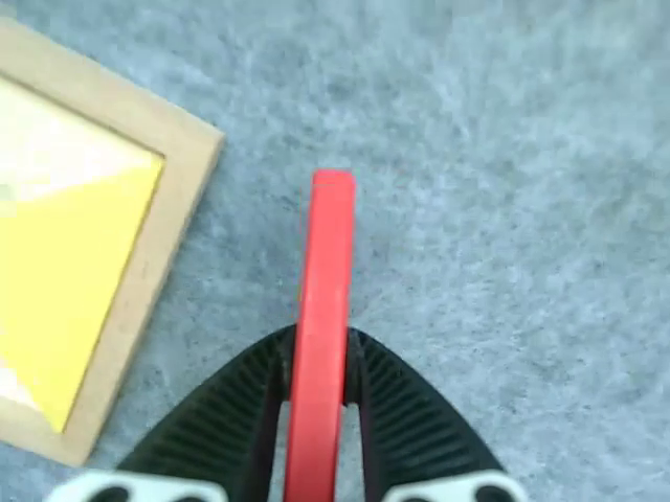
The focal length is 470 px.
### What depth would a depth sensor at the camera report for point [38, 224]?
4.6 inches.

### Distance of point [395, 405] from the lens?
3.8 inches.

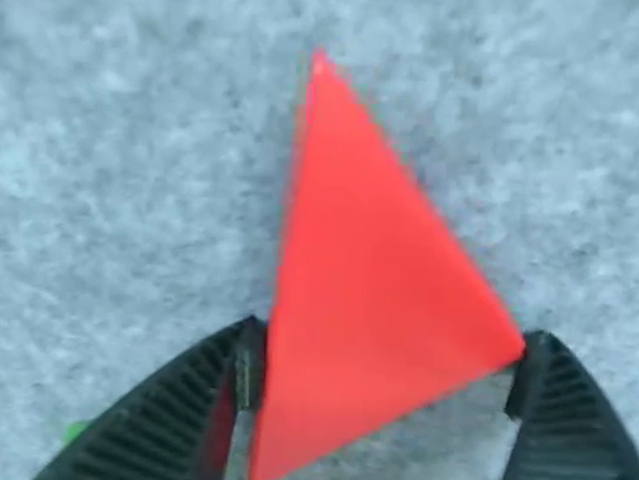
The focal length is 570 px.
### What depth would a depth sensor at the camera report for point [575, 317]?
4.4 inches.

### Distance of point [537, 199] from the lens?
3.9 inches.

